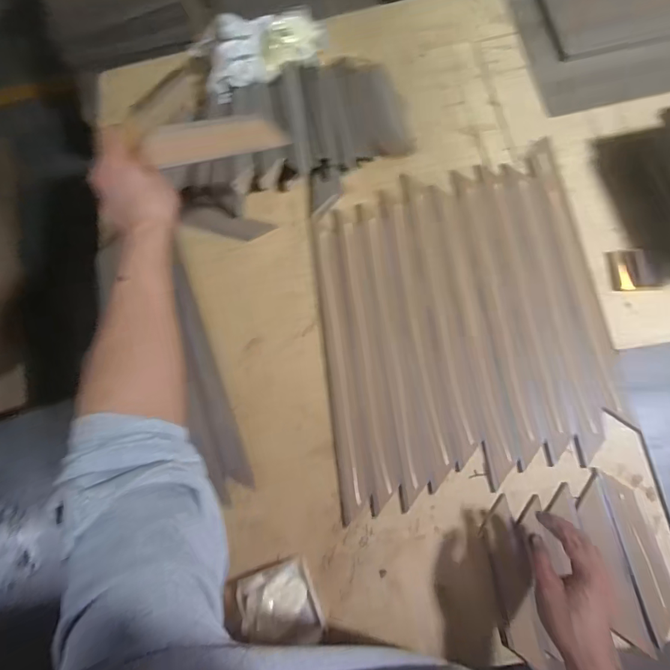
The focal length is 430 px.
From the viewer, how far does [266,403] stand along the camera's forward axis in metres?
0.717

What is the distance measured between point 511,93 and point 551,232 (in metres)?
0.309

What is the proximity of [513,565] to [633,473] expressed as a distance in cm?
22.4

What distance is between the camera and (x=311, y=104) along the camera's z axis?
77.9 centimetres

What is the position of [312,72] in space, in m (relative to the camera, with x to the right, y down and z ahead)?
(-0.041, -0.482, 0.789)

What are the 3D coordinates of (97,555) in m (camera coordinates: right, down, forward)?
(-0.140, 0.130, 0.254)

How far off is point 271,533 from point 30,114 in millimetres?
1847

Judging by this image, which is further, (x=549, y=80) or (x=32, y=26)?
(x=32, y=26)

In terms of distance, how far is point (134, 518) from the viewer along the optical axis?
0.865 ft

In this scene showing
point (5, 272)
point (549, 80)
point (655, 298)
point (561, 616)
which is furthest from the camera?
point (5, 272)

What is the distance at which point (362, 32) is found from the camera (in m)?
0.968

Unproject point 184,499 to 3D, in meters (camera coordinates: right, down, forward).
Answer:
(-0.104, 0.114, 0.297)

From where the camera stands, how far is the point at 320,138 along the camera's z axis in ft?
2.480

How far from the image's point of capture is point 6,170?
161.6 centimetres

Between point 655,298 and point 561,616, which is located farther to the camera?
point 655,298

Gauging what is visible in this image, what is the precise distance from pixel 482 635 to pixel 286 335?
1.734 feet

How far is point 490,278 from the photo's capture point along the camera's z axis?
2.382 feet

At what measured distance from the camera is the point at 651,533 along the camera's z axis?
60.5 centimetres

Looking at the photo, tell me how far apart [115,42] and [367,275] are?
1.763 meters

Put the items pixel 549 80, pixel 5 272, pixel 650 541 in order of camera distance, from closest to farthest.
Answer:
1. pixel 650 541
2. pixel 549 80
3. pixel 5 272

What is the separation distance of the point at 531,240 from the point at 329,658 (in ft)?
2.210

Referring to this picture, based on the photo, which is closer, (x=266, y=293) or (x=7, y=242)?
(x=266, y=293)

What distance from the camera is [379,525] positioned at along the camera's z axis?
648mm
